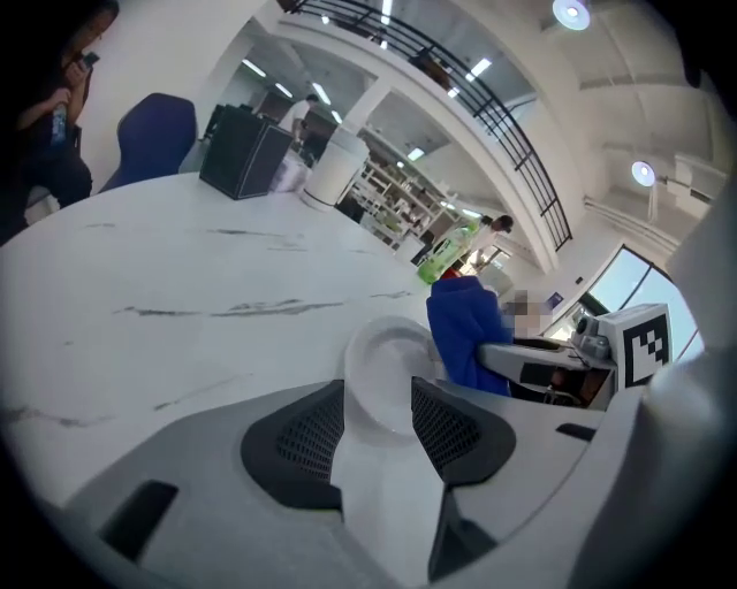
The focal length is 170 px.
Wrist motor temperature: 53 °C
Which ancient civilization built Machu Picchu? Machu Picchu was built by the Inca.
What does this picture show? It shows a wide-angle view from a gripper working at a marble-patterned table in a bright, high-ceilinged indoor space.
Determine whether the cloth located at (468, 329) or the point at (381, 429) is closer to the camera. The point at (381, 429)
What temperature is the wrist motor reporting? 53 °C
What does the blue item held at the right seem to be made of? Fabric
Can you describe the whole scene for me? A gripper with black jaws is at a white table with dark streaks, with a white dish between the jaws and a second gripper holding something blue nearby. A black box, a white cylindrical container and a green bottle-like item stand farther back on the table. Behind them is a large indoor space with a few people, shelves and an upper level with a black railing.
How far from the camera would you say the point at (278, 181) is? 10.8 in
